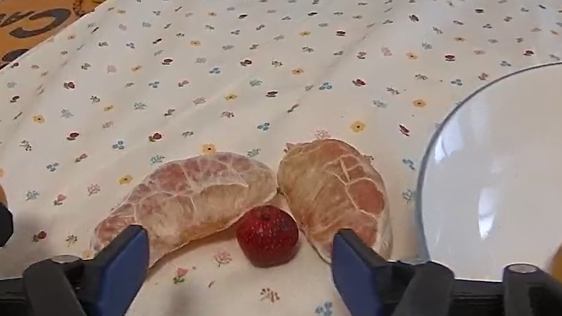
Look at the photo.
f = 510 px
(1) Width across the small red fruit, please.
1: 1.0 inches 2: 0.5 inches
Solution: 1
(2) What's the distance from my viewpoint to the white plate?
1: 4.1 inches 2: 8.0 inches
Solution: 2
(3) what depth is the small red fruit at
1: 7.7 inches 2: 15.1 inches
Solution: 1
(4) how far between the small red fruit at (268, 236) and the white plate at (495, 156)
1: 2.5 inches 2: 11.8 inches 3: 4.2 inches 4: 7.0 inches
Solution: 3
